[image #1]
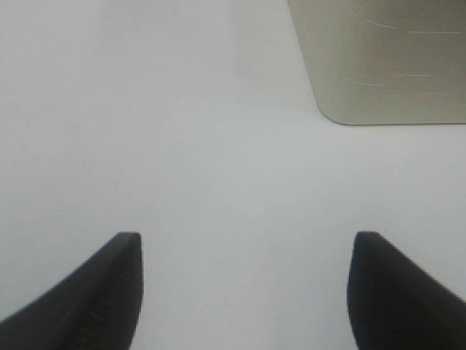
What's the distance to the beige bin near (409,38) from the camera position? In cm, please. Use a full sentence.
The beige bin near (409,38) has a depth from the camera of 37.8 cm.

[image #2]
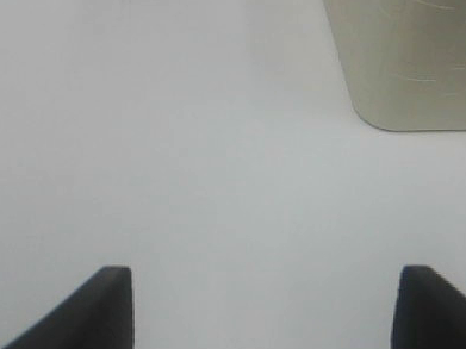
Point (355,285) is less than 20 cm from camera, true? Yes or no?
No

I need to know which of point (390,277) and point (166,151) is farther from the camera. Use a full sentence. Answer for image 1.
Depth comparison of point (390,277) and point (166,151): the farther is point (166,151).

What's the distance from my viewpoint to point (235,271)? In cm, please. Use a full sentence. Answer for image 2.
From where the picture was taken, point (235,271) is about 39.0 cm away.

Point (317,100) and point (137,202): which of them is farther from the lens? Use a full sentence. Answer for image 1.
Given point (317,100) and point (137,202), the farther one from the lens is point (317,100).

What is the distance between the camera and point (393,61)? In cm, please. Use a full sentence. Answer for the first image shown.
From the look of it, point (393,61) is 39.9 cm from the camera.

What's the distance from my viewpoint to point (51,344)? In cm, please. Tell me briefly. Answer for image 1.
The image puts point (51,344) at a depth of 7.0 cm.

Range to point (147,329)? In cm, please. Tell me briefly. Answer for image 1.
The image puts point (147,329) at a depth of 34.5 cm.

